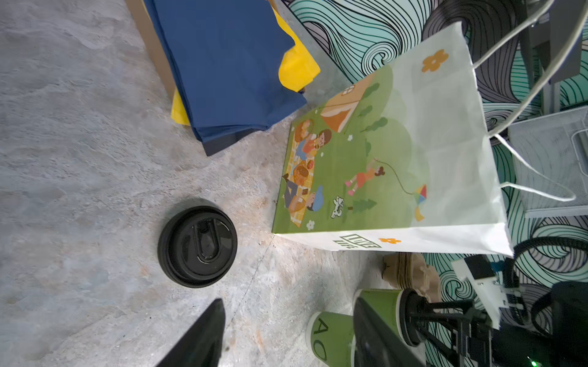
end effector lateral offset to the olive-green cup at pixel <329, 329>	right by 6.4 cm
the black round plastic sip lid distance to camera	23.1 cm
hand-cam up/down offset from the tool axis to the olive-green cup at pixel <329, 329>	down by 23.5 cm
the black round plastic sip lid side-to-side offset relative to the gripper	left by 10.1 cm
